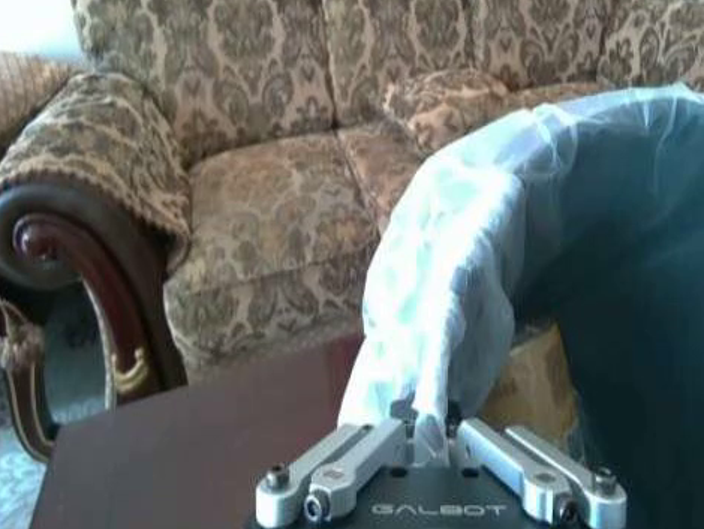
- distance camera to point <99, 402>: 1.4 metres
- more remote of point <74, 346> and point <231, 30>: point <231, 30>
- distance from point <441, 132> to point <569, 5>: 0.8 metres
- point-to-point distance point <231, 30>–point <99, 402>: 0.9 metres
